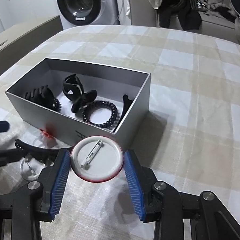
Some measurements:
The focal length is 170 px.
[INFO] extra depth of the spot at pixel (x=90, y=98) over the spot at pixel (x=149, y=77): 0.048m
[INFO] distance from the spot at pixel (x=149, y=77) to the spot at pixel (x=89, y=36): 0.358m
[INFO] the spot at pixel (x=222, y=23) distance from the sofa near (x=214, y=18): 0.077m
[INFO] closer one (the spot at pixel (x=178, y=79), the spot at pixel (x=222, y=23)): The spot at pixel (x=178, y=79)
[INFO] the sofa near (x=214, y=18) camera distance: 0.843m
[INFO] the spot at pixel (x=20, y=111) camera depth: 0.221m
